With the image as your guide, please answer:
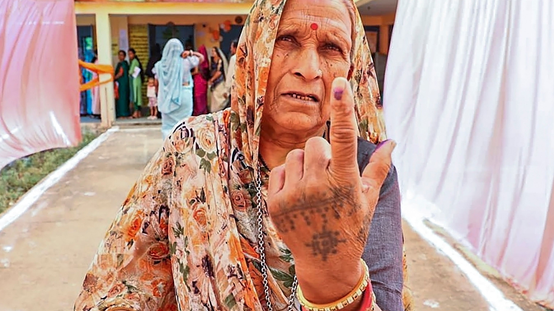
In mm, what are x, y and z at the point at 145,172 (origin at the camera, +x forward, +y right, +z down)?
(1198, -306, 38)

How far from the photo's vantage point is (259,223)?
3.45 ft

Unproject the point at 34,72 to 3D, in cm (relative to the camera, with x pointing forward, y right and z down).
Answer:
(699, -331, -114)

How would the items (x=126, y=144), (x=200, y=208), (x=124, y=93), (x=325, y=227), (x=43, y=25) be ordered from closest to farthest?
1. (x=325, y=227)
2. (x=200, y=208)
3. (x=43, y=25)
4. (x=126, y=144)
5. (x=124, y=93)

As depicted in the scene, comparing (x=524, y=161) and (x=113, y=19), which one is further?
(x=113, y=19)

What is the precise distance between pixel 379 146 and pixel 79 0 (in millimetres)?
11197

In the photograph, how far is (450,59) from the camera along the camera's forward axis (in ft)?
13.1

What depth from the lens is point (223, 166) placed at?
108 centimetres

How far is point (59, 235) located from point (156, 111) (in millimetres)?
8444

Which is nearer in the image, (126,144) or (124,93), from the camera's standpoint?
(126,144)

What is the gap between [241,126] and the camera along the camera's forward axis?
44.1 inches

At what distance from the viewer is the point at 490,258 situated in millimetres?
3230

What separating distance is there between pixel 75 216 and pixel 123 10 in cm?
748

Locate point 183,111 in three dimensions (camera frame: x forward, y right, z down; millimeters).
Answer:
(7068, -1270, -598)

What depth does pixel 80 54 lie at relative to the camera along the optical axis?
12.4 metres

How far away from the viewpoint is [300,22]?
1.04 meters

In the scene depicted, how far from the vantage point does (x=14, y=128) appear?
629 cm

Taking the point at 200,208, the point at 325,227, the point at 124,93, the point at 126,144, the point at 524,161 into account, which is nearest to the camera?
the point at 325,227

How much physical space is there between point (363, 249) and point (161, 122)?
10.6 metres

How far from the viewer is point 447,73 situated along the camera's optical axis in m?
4.03

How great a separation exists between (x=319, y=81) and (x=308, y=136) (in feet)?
0.39

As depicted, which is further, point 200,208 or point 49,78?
point 49,78

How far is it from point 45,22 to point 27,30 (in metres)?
0.55
